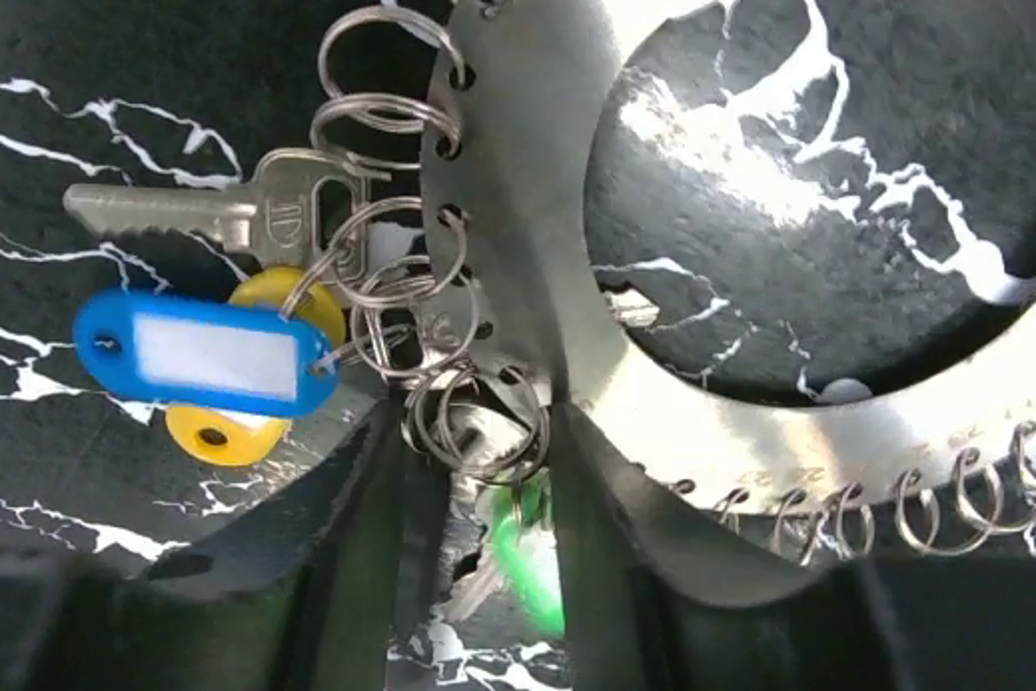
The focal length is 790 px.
Taking depth into account, the blue key at pixel (164, 350) and the yellow key at pixel (230, 440) are 25 mm apart.
The longest measurement of the blue key at pixel (164, 350) is around 47 mm.
